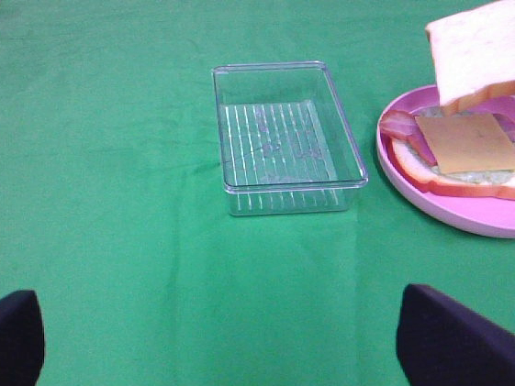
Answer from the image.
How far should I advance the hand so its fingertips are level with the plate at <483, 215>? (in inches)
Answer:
about 11.9 inches
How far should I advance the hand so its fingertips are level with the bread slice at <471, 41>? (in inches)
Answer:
about 12.7 inches
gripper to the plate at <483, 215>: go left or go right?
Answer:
right
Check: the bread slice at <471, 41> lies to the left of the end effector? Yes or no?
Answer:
no
